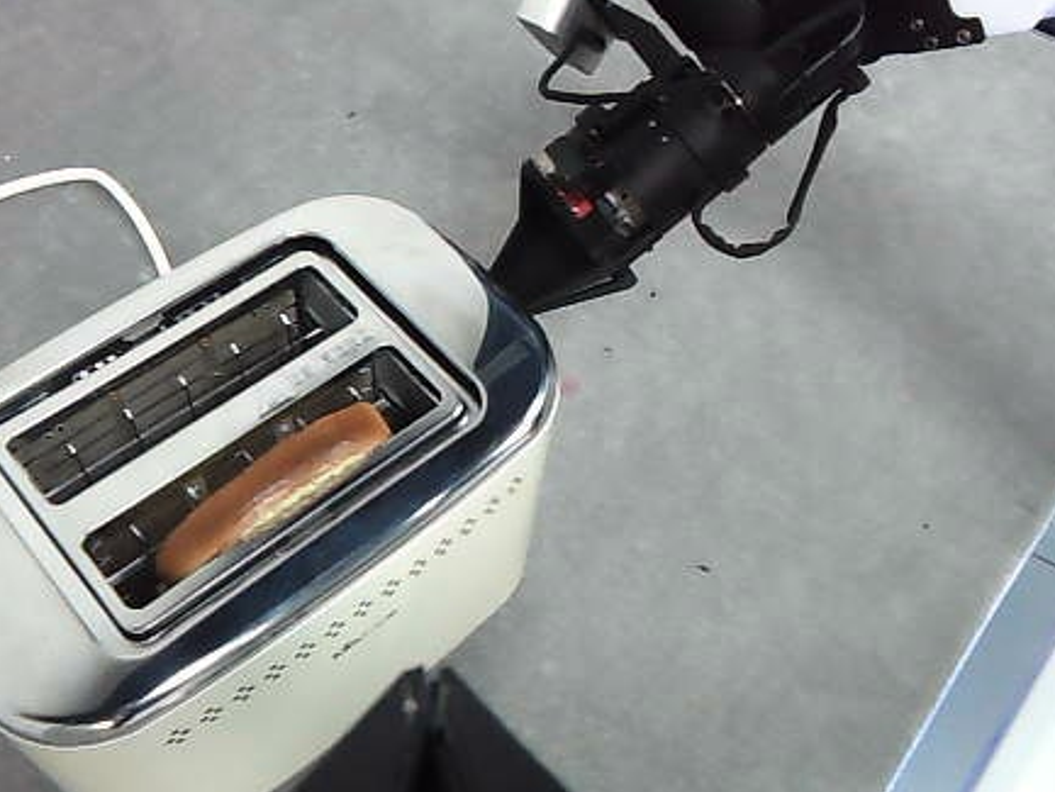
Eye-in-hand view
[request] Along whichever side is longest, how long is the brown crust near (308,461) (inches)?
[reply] 4.0
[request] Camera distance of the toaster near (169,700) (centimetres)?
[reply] 36.3
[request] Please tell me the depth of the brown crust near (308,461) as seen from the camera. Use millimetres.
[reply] 401
